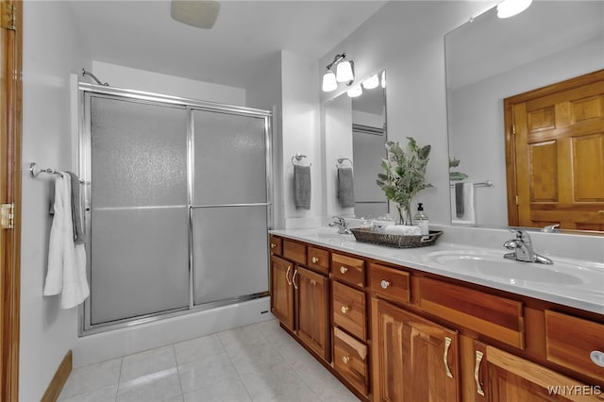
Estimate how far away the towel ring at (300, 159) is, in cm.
268.6
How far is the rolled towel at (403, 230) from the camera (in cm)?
150.8
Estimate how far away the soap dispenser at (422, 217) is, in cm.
162.6
